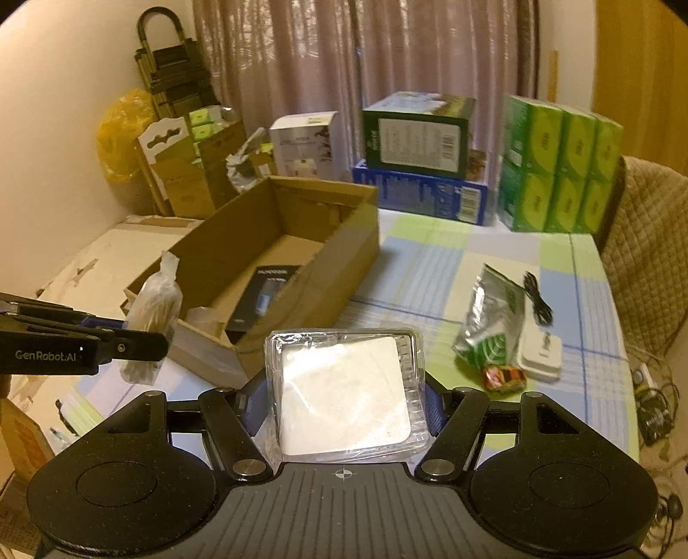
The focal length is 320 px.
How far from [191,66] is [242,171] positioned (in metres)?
1.09

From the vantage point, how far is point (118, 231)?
1.40 meters

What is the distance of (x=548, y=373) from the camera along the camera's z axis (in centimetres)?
33.4

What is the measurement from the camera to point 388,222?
2.081 feet

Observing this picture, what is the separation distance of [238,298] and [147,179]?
1.25 meters

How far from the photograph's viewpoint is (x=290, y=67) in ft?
4.63

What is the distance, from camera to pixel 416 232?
0.60 meters

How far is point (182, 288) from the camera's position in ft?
1.44

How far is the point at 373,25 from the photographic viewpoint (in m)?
1.11

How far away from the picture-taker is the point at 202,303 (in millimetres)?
482

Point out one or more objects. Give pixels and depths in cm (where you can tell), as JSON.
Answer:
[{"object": "small red wrapper", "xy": [503, 376], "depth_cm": 32.5}, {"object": "silver-green pouch", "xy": [490, 318], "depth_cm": 38.4}, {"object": "padded chair", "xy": [649, 258]}, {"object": "checked tablecloth", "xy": [430, 267], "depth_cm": 52.4}]

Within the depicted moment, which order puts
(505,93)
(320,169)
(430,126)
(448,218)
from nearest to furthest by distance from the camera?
1. (430,126)
2. (448,218)
3. (320,169)
4. (505,93)

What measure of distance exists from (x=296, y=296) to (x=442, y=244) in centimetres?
34.0

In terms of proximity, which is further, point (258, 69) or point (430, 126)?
point (258, 69)

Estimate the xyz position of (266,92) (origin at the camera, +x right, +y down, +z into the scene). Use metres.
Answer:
(-0.439, -1.187, 1.555)

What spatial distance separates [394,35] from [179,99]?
1.27 m

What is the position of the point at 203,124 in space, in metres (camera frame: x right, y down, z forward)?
(-0.689, -0.855, 1.325)
